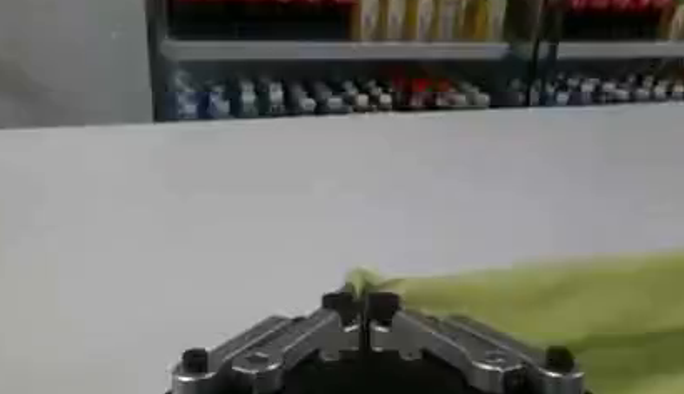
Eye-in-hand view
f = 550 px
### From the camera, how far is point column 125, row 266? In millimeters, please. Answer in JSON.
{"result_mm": 346}

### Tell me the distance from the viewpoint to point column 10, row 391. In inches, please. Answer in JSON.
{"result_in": 10}

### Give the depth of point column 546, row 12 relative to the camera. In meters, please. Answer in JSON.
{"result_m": 1.35}

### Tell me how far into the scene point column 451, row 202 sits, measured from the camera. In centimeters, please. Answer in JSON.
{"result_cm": 45}

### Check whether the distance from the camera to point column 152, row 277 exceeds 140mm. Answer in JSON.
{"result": true}

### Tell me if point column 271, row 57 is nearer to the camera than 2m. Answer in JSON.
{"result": true}

